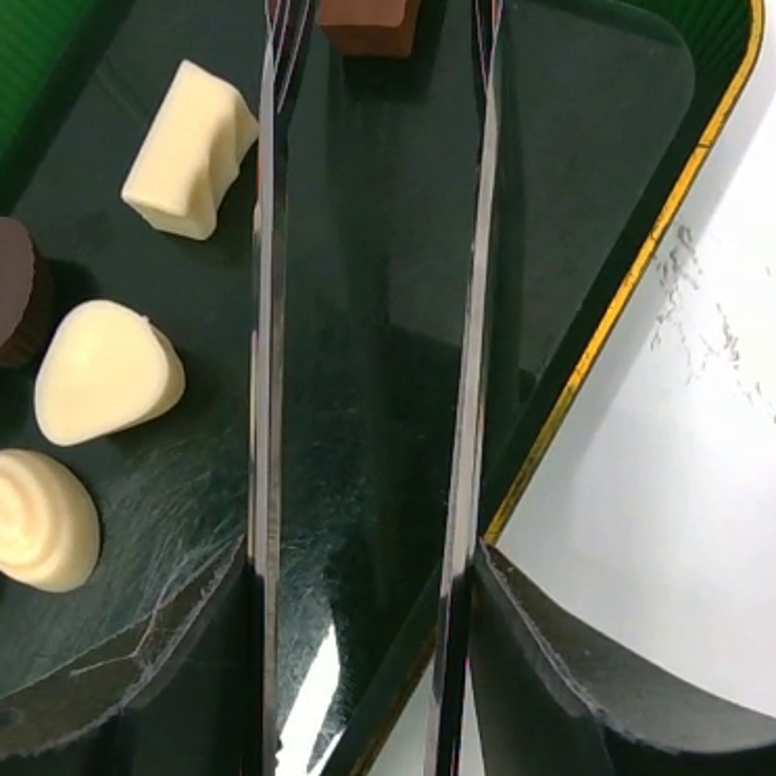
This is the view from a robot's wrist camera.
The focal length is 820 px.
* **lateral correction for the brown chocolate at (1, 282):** left
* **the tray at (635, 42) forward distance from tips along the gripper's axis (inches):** 4.4
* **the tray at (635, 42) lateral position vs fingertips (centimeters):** right: 6.4
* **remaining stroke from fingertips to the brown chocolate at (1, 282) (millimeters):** 78
